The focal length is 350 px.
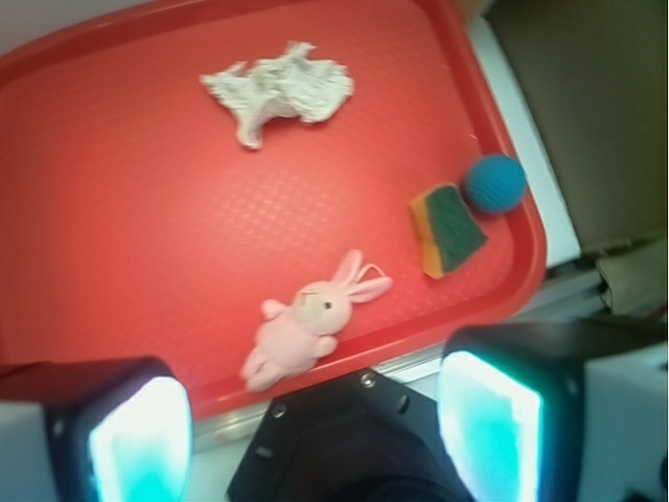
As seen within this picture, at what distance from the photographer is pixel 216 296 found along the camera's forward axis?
0.234 meters

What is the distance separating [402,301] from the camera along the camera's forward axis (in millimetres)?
244

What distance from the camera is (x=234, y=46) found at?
259 mm

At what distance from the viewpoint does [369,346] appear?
227 millimetres

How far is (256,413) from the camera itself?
0.737 ft

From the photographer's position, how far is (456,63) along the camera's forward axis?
0.266 meters

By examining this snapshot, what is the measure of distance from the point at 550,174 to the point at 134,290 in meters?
0.329

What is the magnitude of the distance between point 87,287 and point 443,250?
0.239 meters

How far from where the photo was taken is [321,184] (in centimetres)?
25.0

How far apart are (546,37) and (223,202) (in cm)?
27.1

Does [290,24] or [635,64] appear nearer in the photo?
[635,64]

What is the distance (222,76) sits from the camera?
244 millimetres

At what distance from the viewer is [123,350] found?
224mm

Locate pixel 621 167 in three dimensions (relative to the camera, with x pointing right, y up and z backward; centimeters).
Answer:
(20.7, 6.0, -21.6)

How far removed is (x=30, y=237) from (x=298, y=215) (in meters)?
0.190

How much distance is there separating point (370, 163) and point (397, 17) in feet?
0.437

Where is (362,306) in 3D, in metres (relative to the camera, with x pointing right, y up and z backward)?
(0.031, -0.035, -0.240)

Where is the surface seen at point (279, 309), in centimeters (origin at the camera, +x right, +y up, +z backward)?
(-2.4, -3.3, -21.7)

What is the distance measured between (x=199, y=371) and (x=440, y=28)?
322mm

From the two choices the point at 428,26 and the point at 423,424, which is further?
the point at 428,26
